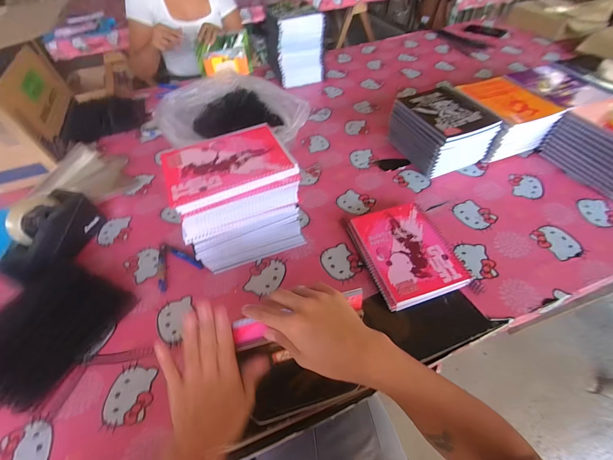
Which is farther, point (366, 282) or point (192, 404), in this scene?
point (366, 282)

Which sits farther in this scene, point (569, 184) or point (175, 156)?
point (569, 184)

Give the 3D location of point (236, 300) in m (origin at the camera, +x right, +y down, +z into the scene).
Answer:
(-0.130, 0.131, 0.523)

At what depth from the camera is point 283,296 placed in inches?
12.59

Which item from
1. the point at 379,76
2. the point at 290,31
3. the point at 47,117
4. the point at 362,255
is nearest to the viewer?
the point at 362,255

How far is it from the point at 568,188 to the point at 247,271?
74.8 centimetres

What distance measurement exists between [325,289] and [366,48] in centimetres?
131.6

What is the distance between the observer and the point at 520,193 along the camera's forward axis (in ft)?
2.130

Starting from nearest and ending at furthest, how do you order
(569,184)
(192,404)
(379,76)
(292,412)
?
(192,404) < (292,412) < (569,184) < (379,76)

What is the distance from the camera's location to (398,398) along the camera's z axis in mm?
286

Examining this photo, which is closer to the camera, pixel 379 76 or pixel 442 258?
pixel 442 258

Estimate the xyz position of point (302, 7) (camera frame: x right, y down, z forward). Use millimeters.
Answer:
(-14, -800, 1005)

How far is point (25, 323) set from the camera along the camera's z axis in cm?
46.8

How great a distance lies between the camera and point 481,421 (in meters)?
0.289

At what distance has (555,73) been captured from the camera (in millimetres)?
746

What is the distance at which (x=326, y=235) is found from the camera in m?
0.602

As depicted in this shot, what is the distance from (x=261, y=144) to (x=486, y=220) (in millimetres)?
501

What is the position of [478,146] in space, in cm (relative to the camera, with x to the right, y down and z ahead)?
(50.5, -24.4, 82.0)

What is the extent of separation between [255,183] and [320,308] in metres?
0.231

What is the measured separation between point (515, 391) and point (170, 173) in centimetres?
160.3

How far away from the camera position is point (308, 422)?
0.414 metres

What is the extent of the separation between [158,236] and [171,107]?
0.305 meters

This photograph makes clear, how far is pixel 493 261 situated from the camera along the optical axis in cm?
54.4
